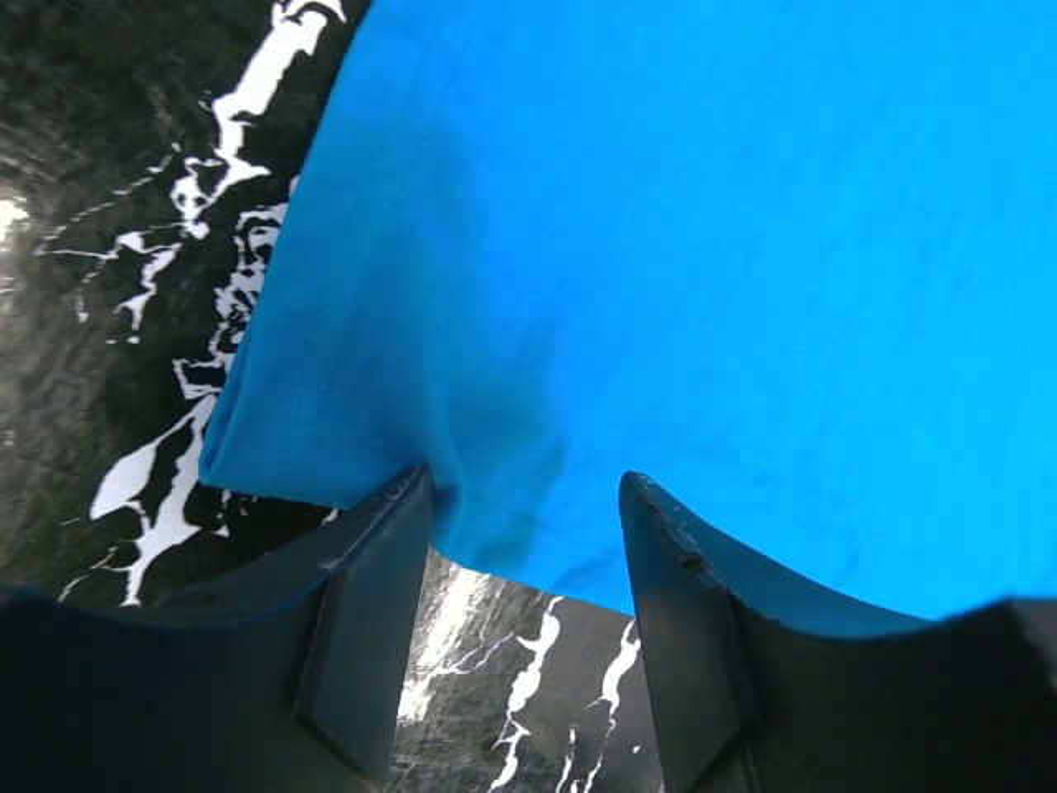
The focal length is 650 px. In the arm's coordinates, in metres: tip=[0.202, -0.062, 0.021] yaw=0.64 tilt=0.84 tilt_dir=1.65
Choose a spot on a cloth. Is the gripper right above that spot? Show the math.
Cloth: pixel (717, 248)
Going straight down, the gripper lands at: (492, 469)
Offset right in the picture ≈ 0.073 m
Offset up in the picture ≈ 0.056 m
Picture right, in the arm's axes = (cos(yaw), sin(yaw)) = (cos(0.64), sin(0.64)) = (0.802, 0.597)
Picture up, in the arm's axes = (-sin(yaw), cos(yaw)) = (-0.597, 0.802)
Move = offset right · picture right + offset up · picture up = 0.073 · (0.802, 0.597) + 0.056 · (-0.597, 0.802) = (0.025, 0.088) m
Goal = tip + move = (0.202, -0.062) + (0.025, 0.088) = (0.227, 0.026) m
Length of the move = √(0.025² + 0.088²) = 0.091 m
Lined up (within 0.02 m)? 0.091 ≥ 0.02, so no
